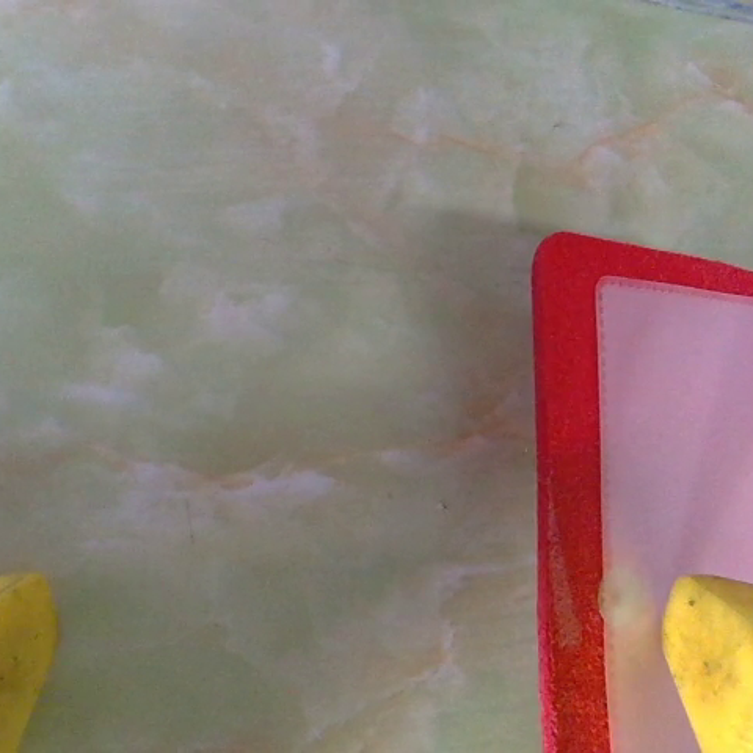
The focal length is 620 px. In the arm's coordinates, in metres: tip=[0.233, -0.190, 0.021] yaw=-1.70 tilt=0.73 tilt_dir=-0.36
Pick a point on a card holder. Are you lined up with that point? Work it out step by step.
Card holder: at (709, 471)
Going straight down, the gripper lands at: (345, 562)
Gap right in the image: about 0.076 m
Gap up in the image: about 0.017 m
Image right, in the arm's axes = (cos(yaw), sin(yaw)) = (cos(-1.70), sin(-1.70)) = (-0.129, -0.992)
Image up, in the arm's axes = (-sin(yaw), cos(yaw)) = (0.992, -0.129)
Move = gap right * image right + gap up * image up = 0.076 * (-0.129, -0.992) + 0.017 * (0.992, -0.129) = (0.007, -0.078) m
New position = tip + move = (0.233, -0.190) + (0.007, -0.078) = (0.240, -0.268) m
Length of the move = sqrt(0.007^2 + (-0.078)^2) = 0.078 m
Lined up (within 0.02 m)? 0.078 >= 0.02, so no
